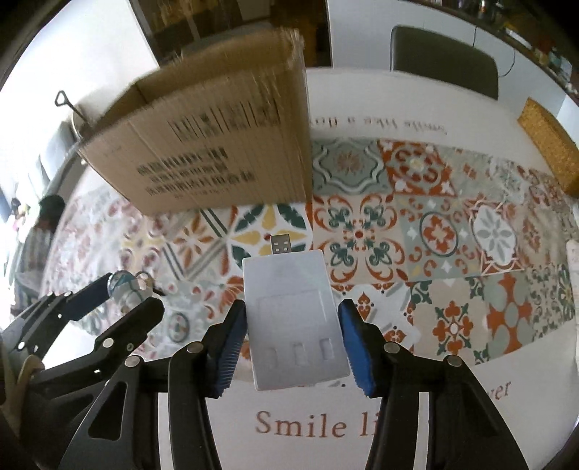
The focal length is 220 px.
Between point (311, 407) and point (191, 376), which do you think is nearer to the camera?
point (191, 376)

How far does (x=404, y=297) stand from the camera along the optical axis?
178 millimetres

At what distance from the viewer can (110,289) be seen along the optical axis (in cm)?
11.8

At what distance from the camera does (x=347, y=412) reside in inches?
5.63

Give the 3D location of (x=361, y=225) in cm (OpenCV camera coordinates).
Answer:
(6.9, -2.4, 21.5)

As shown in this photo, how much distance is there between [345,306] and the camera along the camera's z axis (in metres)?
0.103

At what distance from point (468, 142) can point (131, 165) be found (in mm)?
475

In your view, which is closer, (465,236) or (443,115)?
(465,236)

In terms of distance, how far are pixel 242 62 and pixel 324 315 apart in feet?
0.926

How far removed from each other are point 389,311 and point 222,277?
6.29 inches

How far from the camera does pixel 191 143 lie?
0.510 ft

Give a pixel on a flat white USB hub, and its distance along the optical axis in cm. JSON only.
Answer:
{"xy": [292, 318], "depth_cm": 10.5}

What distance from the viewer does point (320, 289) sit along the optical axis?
4.40 inches

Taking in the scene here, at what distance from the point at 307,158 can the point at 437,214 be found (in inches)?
6.12

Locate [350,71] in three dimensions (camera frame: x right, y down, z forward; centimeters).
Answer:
(13.8, -43.0, 39.8)

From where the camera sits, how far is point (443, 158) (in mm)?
243

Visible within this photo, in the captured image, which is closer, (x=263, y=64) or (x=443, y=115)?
(x=263, y=64)

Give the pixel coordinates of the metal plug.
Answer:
(281,243)

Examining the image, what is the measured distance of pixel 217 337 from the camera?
0.080 metres
